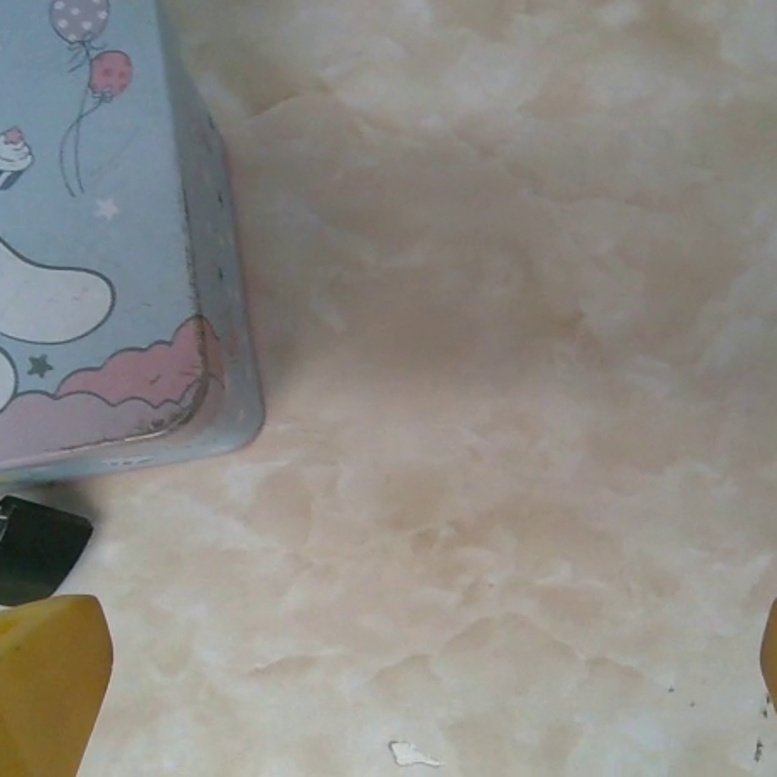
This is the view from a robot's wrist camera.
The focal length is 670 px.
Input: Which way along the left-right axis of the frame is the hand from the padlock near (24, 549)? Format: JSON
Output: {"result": "right"}
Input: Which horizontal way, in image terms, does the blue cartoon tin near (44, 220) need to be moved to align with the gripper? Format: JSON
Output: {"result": "right"}
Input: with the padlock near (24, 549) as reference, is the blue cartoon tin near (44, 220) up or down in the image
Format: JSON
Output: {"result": "up"}
